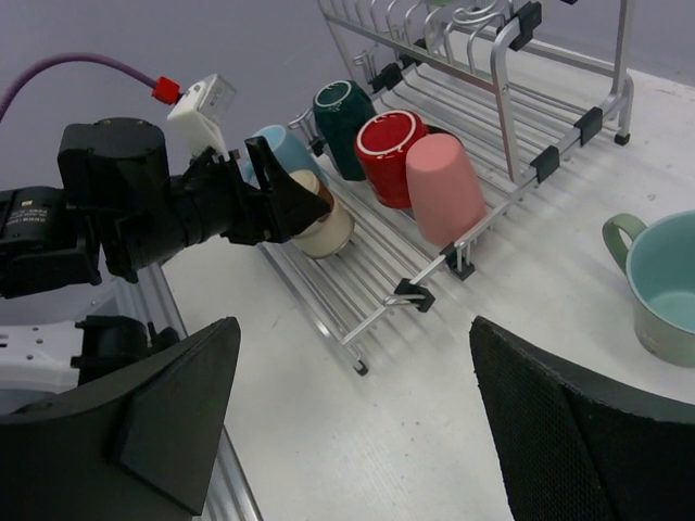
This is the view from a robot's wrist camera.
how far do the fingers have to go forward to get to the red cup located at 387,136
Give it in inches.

Approximately 13.1 in.

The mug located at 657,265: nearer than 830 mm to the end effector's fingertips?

Yep

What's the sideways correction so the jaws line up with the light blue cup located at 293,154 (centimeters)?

7.6 cm left.

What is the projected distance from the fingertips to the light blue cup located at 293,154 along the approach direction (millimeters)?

Something like 359 mm.

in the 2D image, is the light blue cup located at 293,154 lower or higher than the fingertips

The light blue cup located at 293,154 is higher in the 2D image.

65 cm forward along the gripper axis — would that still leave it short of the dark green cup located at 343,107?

Nope

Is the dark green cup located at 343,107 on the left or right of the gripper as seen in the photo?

Pretty sure it's left.

